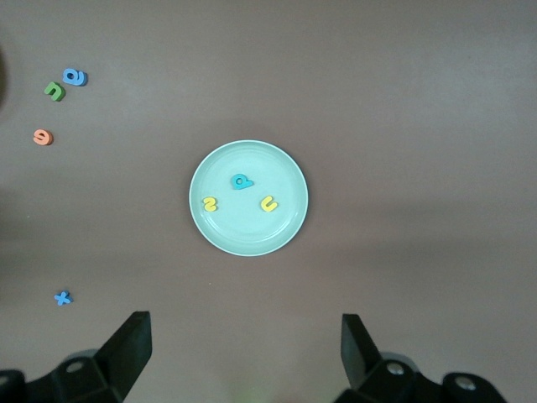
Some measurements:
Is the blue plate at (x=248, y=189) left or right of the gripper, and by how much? left 2.3 cm
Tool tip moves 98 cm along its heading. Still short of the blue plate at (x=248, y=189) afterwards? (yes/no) no
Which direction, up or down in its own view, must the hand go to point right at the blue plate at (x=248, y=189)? up
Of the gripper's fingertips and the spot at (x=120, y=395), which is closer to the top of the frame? the gripper's fingertips
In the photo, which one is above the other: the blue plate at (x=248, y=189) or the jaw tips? the blue plate at (x=248, y=189)
